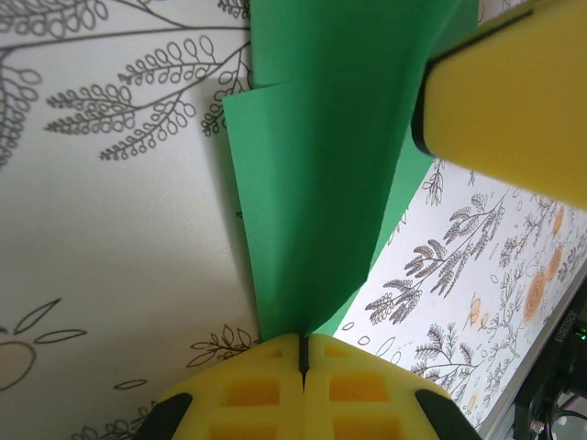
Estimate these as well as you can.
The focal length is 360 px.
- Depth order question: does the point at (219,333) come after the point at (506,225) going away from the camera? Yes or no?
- no
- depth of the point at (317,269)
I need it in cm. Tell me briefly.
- 8.6 cm, roughly.
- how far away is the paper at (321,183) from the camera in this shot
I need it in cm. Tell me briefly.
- That's 7.9 cm.
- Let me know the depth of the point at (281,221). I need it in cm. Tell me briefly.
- The point at (281,221) sits about 7.9 cm away.
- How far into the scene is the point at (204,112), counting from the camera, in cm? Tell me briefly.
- About 6.7 cm.
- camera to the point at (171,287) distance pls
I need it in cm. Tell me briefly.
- It's roughly 7.0 cm from the lens.
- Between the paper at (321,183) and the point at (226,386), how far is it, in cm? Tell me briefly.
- My estimate is 4.6 cm.
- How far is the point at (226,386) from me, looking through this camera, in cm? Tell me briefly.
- It's 6.9 cm away.
